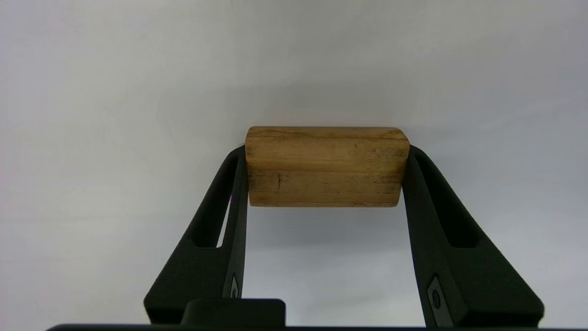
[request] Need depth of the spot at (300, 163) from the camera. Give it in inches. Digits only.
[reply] 5.1
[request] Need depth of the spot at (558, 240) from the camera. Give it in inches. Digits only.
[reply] 6.9
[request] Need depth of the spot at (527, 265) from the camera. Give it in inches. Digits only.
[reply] 7.2
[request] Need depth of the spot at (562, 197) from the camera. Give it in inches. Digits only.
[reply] 6.3
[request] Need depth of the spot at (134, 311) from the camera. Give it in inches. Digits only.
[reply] 7.2
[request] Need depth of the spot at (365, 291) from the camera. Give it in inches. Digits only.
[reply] 7.0
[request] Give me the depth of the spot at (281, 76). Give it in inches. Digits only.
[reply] 4.9
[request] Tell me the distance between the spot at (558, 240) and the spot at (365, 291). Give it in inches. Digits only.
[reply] 4.6
